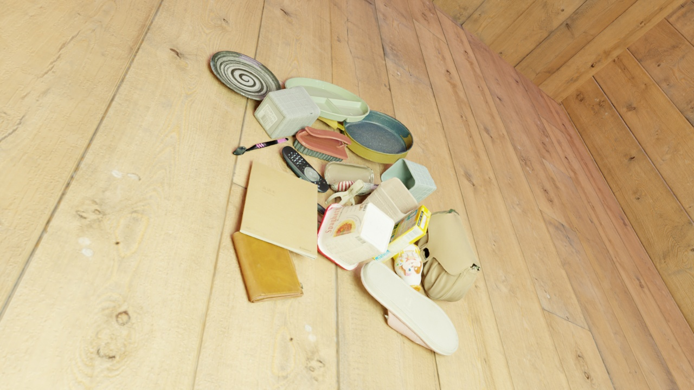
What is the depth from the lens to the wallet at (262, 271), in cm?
87.4
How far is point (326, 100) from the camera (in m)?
1.276
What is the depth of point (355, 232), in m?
0.919
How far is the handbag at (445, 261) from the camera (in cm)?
114.1
